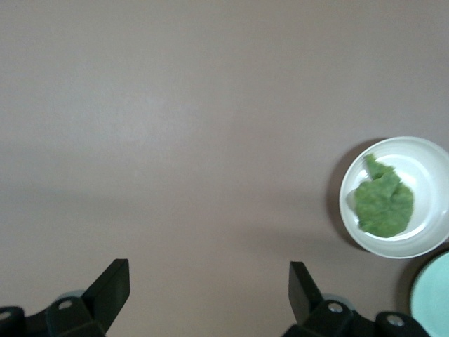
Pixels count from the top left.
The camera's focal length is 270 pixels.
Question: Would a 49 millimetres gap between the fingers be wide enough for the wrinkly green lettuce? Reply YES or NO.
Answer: NO

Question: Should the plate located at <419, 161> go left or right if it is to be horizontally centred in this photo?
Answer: left

